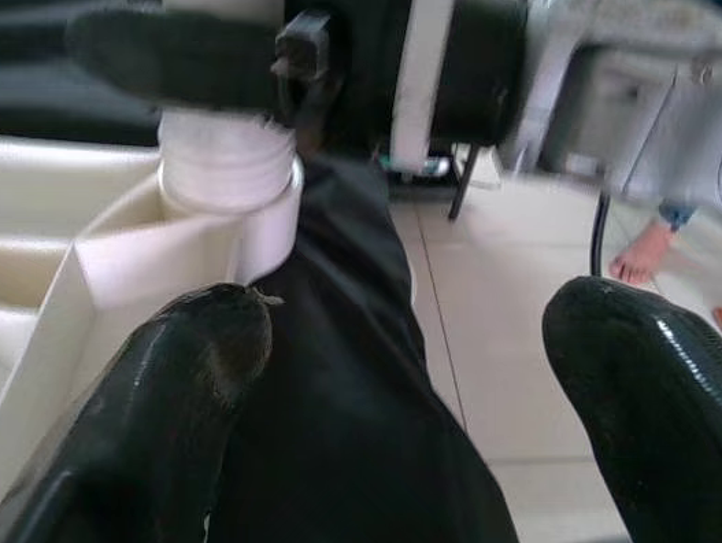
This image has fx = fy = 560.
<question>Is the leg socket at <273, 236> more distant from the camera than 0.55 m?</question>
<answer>No</answer>
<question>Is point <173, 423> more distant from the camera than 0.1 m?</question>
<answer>No</answer>
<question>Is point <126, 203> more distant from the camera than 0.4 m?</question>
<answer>No</answer>
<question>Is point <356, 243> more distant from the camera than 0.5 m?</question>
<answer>No</answer>
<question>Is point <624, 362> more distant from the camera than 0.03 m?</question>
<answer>Yes</answer>
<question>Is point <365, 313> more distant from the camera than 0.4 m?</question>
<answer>No</answer>
